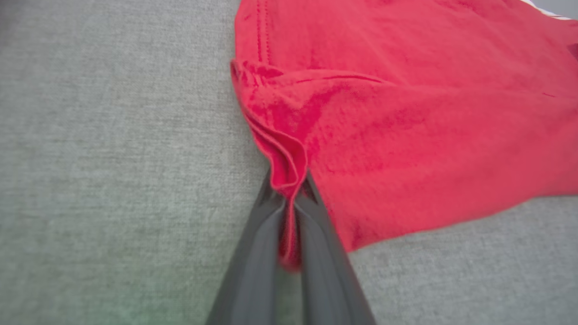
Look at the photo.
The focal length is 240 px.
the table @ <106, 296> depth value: 8 centimetres
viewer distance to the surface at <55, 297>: 7 centimetres
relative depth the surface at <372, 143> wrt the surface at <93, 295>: 4 centimetres
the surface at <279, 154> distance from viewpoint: 10 centimetres
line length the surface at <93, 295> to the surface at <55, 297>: 1 centimetre
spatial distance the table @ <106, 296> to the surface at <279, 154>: 7 centimetres
